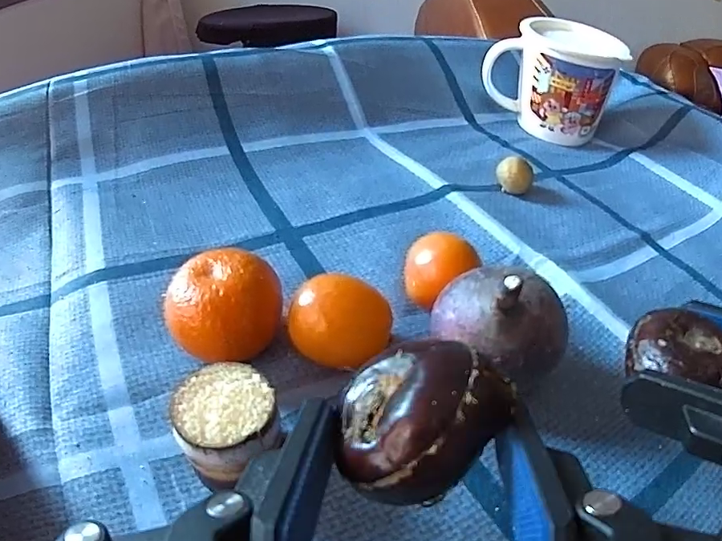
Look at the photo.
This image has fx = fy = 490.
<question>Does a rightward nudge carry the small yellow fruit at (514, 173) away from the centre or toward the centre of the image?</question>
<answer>Away from the centre.</answer>
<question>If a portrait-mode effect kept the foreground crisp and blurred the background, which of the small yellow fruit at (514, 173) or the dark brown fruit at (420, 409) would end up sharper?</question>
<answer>The dark brown fruit.</answer>
